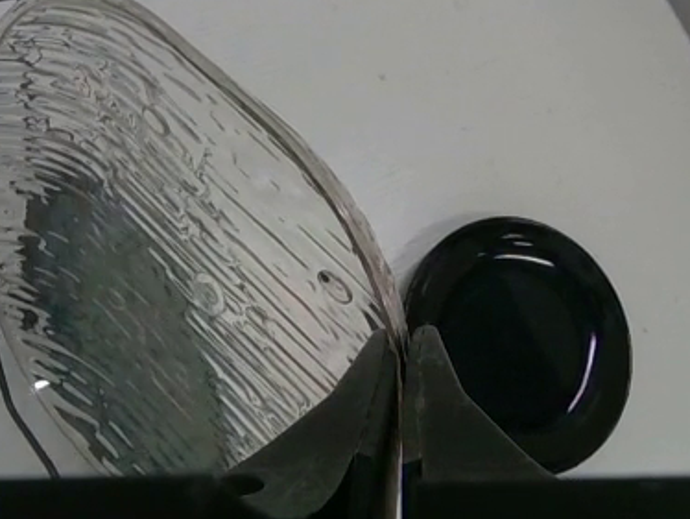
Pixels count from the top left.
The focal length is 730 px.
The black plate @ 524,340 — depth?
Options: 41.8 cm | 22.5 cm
41.8 cm
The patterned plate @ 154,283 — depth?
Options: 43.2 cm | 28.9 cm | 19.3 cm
19.3 cm
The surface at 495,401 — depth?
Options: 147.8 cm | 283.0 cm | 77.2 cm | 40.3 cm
40.3 cm
